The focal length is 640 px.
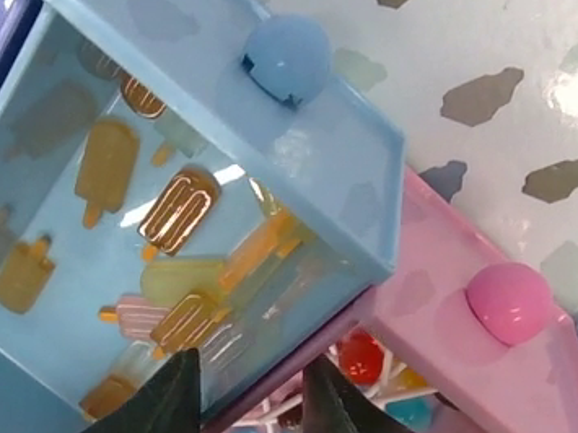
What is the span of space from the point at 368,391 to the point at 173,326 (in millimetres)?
67

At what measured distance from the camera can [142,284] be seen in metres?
0.208

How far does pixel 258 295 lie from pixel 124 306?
0.060 metres

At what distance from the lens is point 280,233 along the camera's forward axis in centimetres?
18.5

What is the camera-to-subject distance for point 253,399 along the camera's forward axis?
0.422 ft

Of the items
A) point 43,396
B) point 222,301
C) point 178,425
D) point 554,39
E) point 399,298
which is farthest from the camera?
point 43,396

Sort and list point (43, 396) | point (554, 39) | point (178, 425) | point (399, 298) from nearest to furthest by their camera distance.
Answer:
1. point (178, 425)
2. point (399, 298)
3. point (554, 39)
4. point (43, 396)

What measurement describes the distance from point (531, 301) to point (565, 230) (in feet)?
0.153

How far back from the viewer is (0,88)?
11.8 centimetres

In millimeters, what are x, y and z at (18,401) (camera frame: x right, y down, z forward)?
(-98, 67, 222)

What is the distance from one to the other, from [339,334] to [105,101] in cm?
10.2

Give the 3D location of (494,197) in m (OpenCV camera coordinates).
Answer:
(0.056, -0.005, 0.180)

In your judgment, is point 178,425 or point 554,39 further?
point 554,39

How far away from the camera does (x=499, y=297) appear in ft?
0.466

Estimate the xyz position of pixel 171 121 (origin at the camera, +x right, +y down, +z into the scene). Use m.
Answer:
(-0.033, -0.027, 0.184)

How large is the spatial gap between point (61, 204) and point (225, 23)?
0.315 ft

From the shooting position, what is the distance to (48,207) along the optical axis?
204mm

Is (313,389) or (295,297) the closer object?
(313,389)

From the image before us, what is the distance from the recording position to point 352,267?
11.4 cm

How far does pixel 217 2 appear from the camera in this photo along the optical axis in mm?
141

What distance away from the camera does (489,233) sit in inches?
7.26

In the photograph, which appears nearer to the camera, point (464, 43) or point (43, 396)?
point (464, 43)
